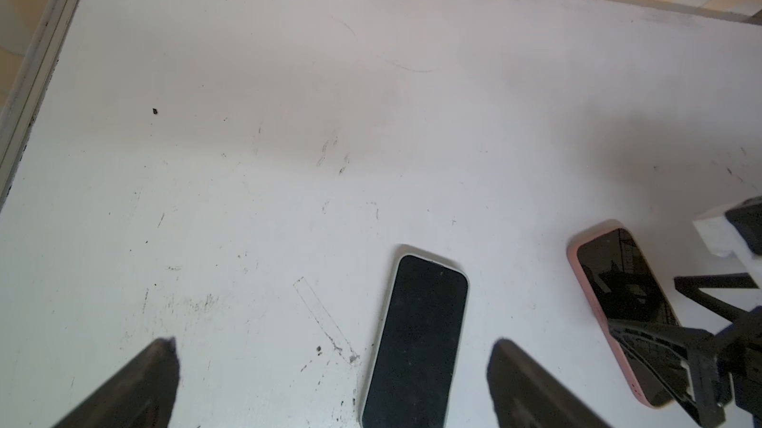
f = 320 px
Q: From the camera, how far is the pink phone case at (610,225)?
A. 21.3 cm
B. 34.8 cm
C. 13.0 cm
A: B
Q: Left or right: which way must the jaws travel to line up with the pink phone case?
A. left
B. right
A: B
